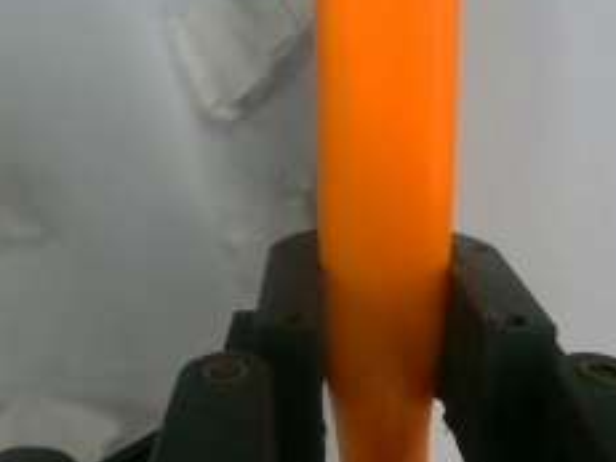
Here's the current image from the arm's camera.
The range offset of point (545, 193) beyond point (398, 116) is 78 millimetres.
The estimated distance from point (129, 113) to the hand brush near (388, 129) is 87 millimetres.
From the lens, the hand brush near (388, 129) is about 85 millimetres away.
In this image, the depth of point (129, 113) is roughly 149 millimetres.
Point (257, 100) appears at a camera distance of 152 millimetres.
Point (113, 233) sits 148 millimetres from the camera.
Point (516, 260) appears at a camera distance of 161 millimetres.
